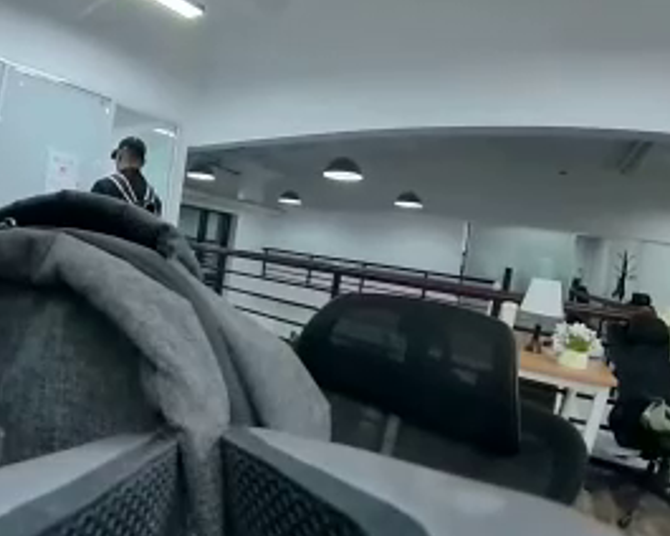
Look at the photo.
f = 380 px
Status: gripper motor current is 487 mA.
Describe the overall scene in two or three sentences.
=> This is an indoor office-like space with pale walls, dark railings and dome-shaped hanging lamps. A large grey fabric item fills the left foreground, next to a black mesh-backed chair. A person in a dark cap is at the left, and a wooden-topped table with white flowers is at the right.
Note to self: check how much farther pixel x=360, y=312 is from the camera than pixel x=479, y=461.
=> 0.4 ft
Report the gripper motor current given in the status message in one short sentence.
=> The gripper motor current is 487 mA.
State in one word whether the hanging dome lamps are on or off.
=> On
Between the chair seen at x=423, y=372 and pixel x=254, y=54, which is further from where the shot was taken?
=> Pixel x=254, y=54
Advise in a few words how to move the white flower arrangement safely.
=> Hold the base, keep it upright.
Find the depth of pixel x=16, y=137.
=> 7.9 ft
